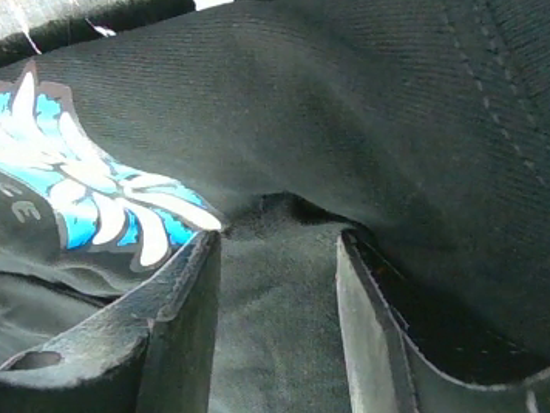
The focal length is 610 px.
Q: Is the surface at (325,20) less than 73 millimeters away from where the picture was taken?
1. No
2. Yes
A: 1
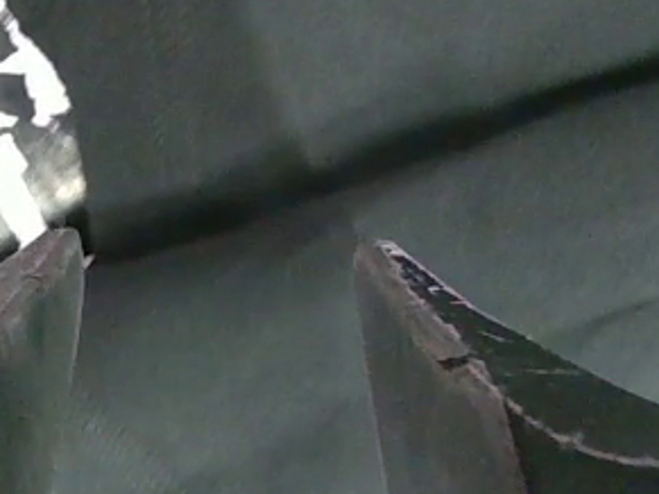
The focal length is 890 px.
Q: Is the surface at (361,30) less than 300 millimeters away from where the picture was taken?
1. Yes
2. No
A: 1
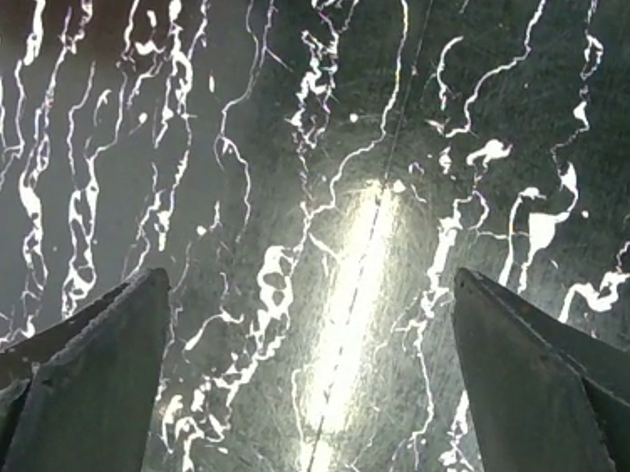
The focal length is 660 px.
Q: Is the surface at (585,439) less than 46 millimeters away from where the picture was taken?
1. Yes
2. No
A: 2
